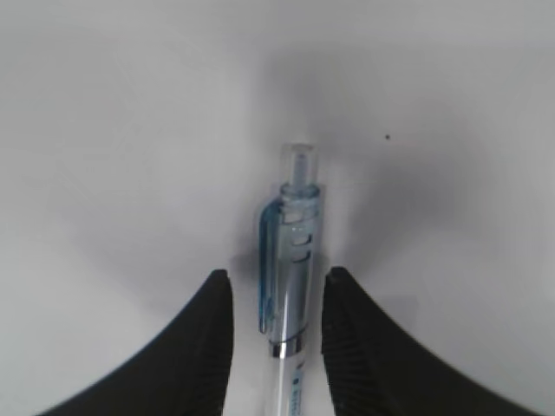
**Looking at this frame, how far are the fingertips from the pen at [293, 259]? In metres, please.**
~0.009 m

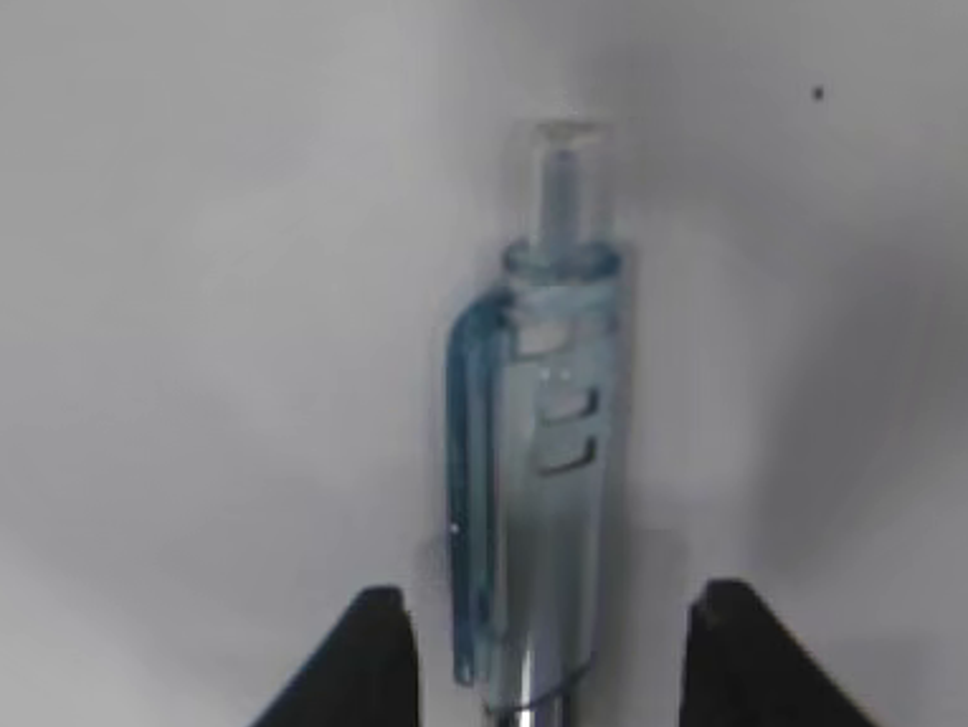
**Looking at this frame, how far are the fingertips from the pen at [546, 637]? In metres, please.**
~0.003 m

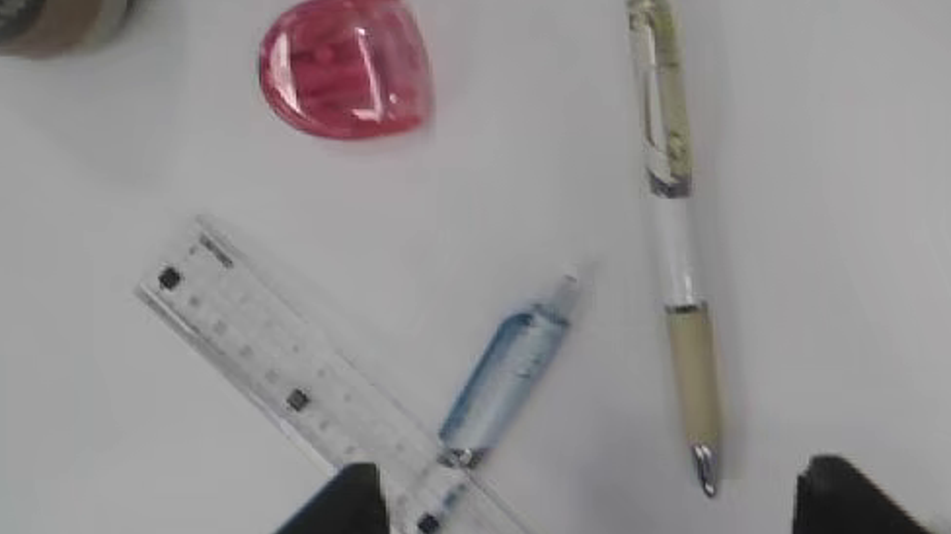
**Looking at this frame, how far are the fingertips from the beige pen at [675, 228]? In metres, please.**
~0.151 m

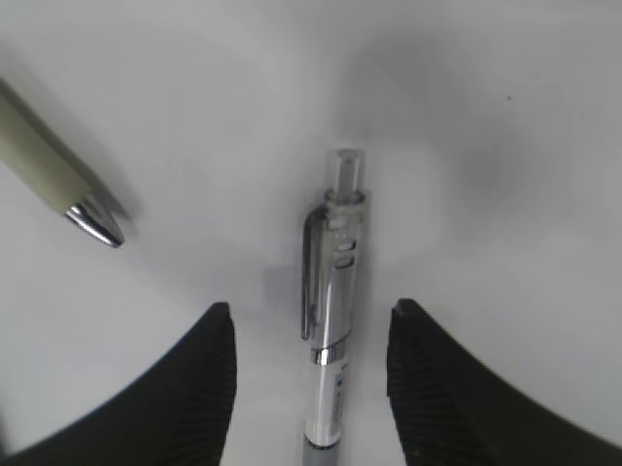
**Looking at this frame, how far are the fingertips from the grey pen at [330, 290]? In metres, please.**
~0.016 m

